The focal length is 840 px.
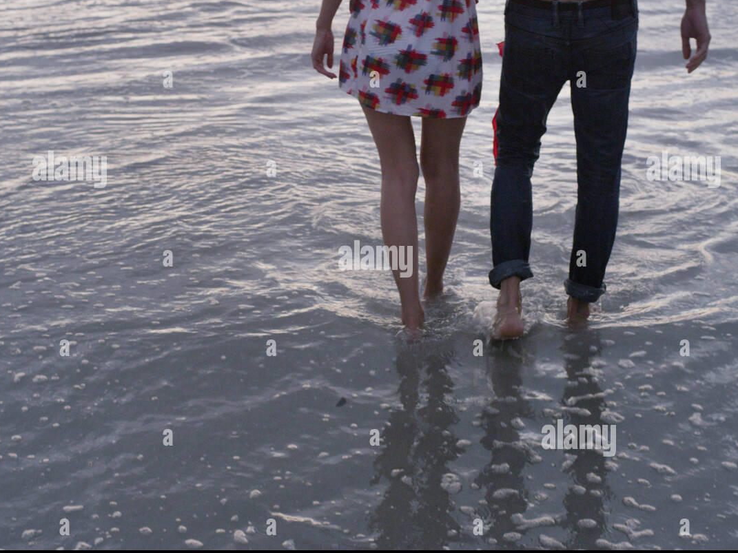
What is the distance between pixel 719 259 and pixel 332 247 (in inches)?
62.8

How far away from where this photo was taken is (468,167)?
4.56 meters

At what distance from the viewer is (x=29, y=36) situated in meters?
7.52

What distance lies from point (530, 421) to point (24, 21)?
292 inches

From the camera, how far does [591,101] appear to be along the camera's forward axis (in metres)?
2.67

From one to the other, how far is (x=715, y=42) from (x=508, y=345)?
5245 millimetres

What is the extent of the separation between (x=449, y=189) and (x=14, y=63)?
504 centimetres

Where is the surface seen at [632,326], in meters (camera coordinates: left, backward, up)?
(-0.92, -2.92, -0.18)

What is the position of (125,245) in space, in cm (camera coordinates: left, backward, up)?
(103, -355, 13)

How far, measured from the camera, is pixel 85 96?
5.84m

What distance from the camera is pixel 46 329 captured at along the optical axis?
2.91 meters

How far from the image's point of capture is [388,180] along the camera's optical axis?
2.82 metres

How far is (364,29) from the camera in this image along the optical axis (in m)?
2.66

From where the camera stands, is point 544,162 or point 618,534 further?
point 544,162

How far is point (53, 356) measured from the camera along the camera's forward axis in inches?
108

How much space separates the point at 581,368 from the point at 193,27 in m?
6.31

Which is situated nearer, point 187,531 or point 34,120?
point 187,531

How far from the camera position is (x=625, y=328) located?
2908 mm

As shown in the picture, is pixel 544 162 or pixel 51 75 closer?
pixel 544 162

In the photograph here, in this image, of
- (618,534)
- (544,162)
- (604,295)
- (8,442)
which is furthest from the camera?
(544,162)

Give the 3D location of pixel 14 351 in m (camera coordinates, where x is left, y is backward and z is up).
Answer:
(1.18, -2.78, -0.25)

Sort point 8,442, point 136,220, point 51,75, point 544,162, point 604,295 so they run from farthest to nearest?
point 51,75 > point 544,162 > point 136,220 > point 604,295 > point 8,442

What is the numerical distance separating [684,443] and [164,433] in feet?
4.81
